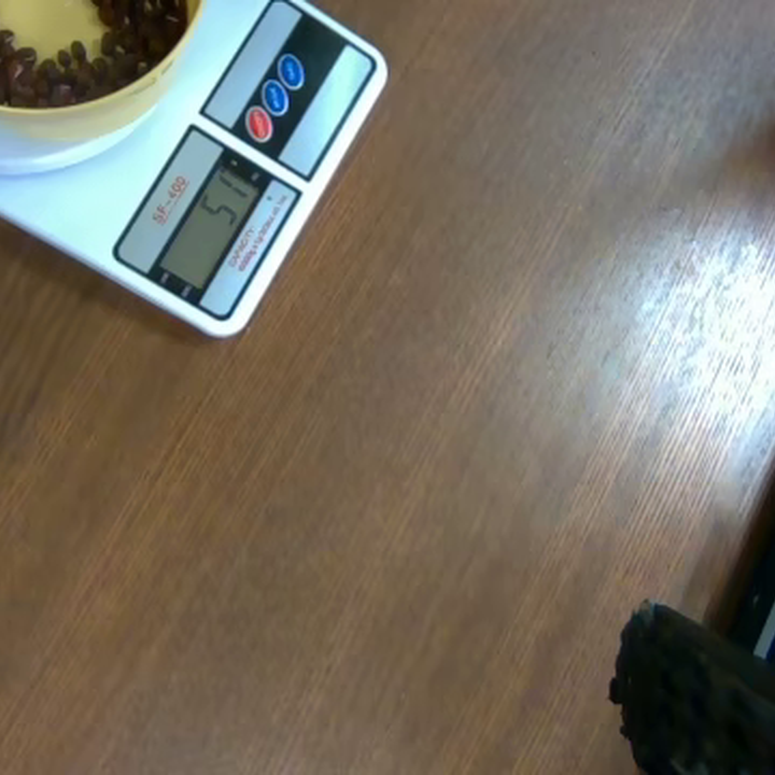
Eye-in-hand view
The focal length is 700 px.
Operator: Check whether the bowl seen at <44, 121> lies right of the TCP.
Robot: nope
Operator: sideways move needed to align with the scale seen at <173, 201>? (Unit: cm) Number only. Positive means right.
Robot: -5.7
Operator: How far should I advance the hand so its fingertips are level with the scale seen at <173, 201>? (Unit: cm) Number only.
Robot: 23.0
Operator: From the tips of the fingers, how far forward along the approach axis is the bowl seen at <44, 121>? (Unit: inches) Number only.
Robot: 7.6
